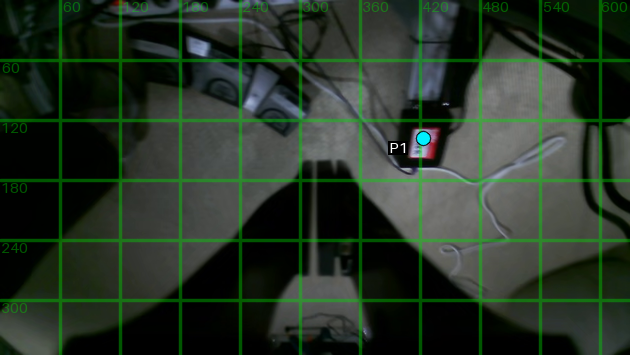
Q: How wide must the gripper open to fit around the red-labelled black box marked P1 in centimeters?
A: ~10.0 cm.
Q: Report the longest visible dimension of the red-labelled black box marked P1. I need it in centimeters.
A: ~14.4 cm.
